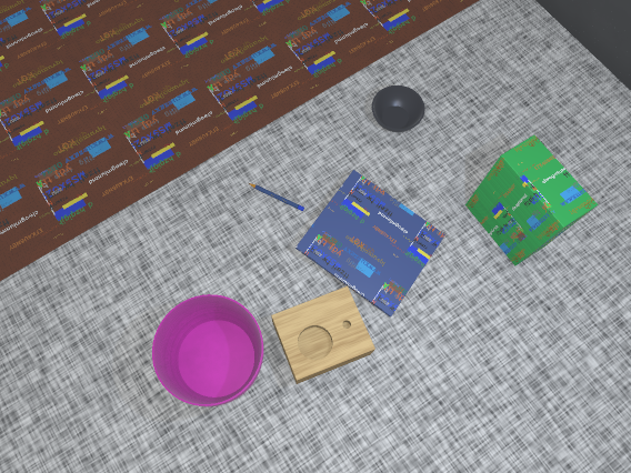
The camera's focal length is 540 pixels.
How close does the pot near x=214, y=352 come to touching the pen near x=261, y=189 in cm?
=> 20.3
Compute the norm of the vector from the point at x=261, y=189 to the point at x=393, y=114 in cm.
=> 26.7
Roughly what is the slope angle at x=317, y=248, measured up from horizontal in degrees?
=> 9
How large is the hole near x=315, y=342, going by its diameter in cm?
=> 4.9
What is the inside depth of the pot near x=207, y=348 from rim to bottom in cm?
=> 8.6
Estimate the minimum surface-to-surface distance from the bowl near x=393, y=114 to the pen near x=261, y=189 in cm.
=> 19.0
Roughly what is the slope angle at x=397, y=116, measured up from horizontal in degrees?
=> 0
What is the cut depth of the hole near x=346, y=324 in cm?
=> 1.2
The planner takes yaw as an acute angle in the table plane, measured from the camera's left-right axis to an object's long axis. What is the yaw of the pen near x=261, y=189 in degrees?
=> 27
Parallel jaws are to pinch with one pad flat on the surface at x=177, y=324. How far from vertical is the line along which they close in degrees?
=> 80
